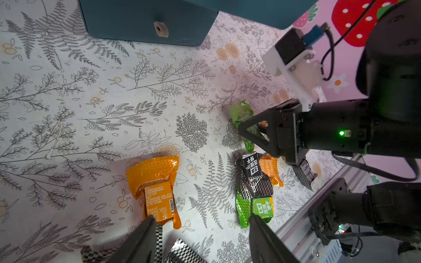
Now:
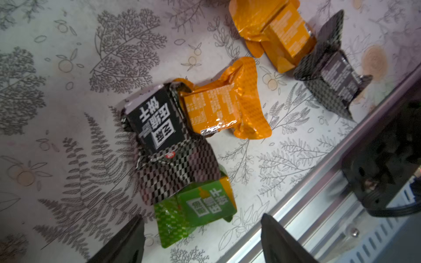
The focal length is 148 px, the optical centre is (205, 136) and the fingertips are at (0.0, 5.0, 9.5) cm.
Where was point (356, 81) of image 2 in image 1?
[312, 174]
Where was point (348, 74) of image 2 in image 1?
[309, 170]
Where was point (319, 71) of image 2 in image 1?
[299, 165]
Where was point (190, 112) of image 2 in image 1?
[260, 165]
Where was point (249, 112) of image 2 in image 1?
[275, 173]
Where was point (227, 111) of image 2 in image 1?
[270, 170]
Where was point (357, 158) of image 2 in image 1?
[315, 211]
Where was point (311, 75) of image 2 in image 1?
[296, 166]
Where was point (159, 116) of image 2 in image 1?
[253, 163]
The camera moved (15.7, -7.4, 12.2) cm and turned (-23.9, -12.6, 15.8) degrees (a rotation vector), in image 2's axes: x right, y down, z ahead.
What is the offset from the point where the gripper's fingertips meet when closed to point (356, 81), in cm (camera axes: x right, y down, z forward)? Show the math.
Match in image 1: (312, 174)
Lens distortion: small
Corrected for the turn = (312, 174) rotated by (23.9, 12.6, -15.8) degrees = (375, 69)
Disparity in x = 375 − 356 = 19 px
Pixels from centre = 375 − 205 = 170 px
Depth = (focal length × move right − pixels from centre × move ahead) / disparity = (148 × 15.7 − 170 × 12.2) / 19 = (2323.6 − 2074) / 19 = 249.6 / 19 = 13.1 cm
Right of the camera ≈ 13.5 cm
Down from the camera ≈ -4.6 cm
Offset = (right, down, depth) − fingertips = (13.5, -4.6, 13.1) − (0.0, 5.0, 9.5) = (13.5, -9.6, 3.6) cm
Is that point where the fingertips would close? no
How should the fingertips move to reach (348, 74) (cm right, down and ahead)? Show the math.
Match in image 1: (309, 170)
Lens distortion: small
Corrected for the turn = (309, 170) rotated by (23.9, 12.6, -15.8) degrees = (371, 65)
Disparity in x = 371 − 348 = 23 px
Pixels from centre = 371 − 205 = 166 px
Depth = (focal length × move right − pixels from centre × move ahead) / disparity = (148 × 15.7 − 166 × 12.2) / 23 = (2323.6 − 2025.2) / 23 = 298.4 / 23 = 13.0 cm
Right of the camera ≈ 12.7 cm
Down from the camera ≈ -5.2 cm
Offset = (right, down, depth) − fingertips = (12.7, -5.2, 13.0) − (0.0, 5.0, 9.5) = (12.7, -10.2, 3.5) cm
Is that point where the fingertips would close? no
